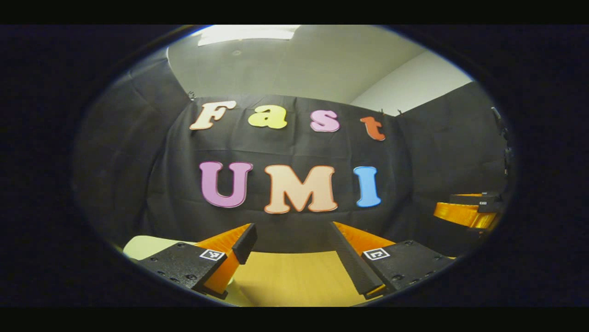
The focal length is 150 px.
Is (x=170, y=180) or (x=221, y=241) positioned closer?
(x=221, y=241)

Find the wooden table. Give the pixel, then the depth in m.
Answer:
(285, 276), 0.472 m

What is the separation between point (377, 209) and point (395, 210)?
0.426 ft

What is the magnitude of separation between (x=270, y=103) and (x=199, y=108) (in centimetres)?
56.0

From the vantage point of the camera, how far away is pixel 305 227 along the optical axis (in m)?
0.67

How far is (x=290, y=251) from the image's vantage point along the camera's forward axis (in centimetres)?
66.1

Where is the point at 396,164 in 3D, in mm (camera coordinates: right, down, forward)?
(648, -20, 755)

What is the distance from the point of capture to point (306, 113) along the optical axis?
911mm

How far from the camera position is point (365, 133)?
0.87 meters

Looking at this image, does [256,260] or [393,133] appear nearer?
[256,260]

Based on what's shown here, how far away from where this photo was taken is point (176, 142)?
0.68 meters

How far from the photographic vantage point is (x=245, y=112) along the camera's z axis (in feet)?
2.83

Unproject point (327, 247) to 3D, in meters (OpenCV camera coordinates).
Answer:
(0.185, 0.507, 0.681)

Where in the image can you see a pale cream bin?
(147, 246)

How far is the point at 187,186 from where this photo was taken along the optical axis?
624 millimetres

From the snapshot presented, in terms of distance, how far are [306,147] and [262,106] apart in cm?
47.1

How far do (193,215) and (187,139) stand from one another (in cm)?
51.0

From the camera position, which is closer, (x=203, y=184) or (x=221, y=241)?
(x=221, y=241)

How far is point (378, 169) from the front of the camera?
2.543 ft
